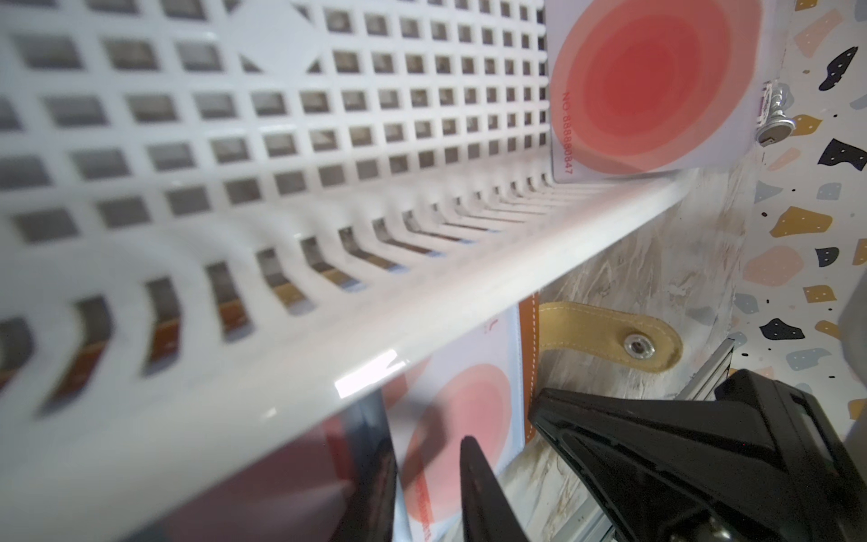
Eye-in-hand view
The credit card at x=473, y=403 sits 4.2 in from the camera.
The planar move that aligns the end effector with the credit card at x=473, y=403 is 0.7 in to the right and 0.2 in up.
